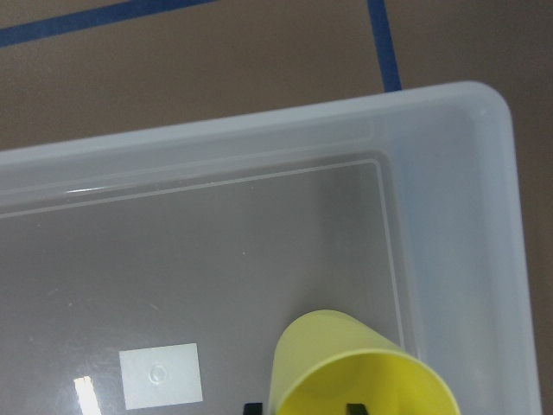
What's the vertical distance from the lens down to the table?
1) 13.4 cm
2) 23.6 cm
2
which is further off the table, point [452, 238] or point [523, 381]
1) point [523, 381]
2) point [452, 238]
1
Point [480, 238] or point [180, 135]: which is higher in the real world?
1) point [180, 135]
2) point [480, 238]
1
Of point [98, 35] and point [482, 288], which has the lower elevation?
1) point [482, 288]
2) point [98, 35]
2
